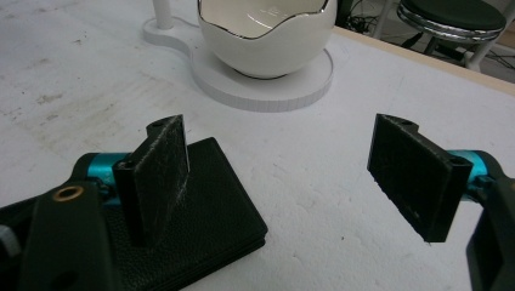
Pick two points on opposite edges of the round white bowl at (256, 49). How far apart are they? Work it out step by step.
True size ≈ 11.3 cm
Edges: (205, 39), (327, 39)
Apparent size = 327 − 205 = 122 px
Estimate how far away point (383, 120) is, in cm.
9.9
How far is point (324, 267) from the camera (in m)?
0.169
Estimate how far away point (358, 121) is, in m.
0.265
